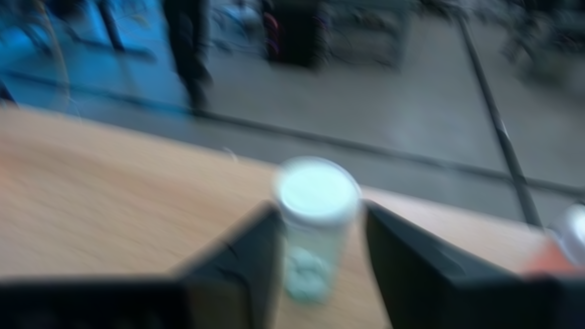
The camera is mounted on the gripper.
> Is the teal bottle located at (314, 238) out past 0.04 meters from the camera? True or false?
True.
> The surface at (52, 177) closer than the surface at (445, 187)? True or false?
True.
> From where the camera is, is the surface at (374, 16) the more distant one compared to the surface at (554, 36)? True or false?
True.
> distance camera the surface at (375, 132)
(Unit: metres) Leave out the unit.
1.94
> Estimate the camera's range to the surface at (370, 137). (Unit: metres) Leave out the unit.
1.90
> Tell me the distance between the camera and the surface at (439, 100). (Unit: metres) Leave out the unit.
2.31
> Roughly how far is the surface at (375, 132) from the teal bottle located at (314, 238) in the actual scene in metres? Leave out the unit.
1.92
